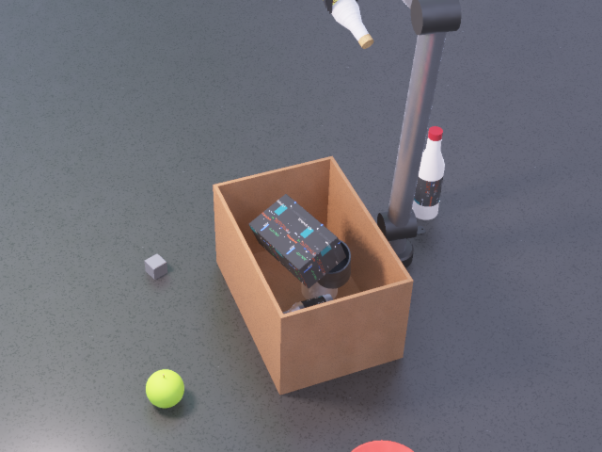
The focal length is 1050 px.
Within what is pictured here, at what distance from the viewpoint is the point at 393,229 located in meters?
2.180

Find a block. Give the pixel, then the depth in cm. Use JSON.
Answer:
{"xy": [155, 266], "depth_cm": 219.9}

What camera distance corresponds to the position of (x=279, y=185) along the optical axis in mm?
2172

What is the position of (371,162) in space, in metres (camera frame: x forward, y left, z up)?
(2.513, -0.167, 0.152)

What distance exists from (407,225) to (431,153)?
181 millimetres

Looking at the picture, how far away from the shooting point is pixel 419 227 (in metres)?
2.349

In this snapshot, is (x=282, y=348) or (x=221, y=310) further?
(x=221, y=310)

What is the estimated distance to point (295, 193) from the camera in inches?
86.79

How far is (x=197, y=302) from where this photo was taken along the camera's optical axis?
2174mm

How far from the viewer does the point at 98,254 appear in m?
2.269

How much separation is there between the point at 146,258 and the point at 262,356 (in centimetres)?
37.6

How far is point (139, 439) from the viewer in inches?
75.88

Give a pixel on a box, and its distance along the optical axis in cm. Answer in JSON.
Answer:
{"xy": [297, 240], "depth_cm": 199.8}

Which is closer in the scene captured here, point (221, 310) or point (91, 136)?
point (221, 310)

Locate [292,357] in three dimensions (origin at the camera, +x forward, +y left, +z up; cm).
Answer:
(194.3, 1.6, -24.2)

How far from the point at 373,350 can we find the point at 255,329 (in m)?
0.236

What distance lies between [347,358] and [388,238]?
0.990 ft

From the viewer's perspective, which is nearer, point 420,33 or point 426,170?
point 420,33

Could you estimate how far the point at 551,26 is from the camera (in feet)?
9.714
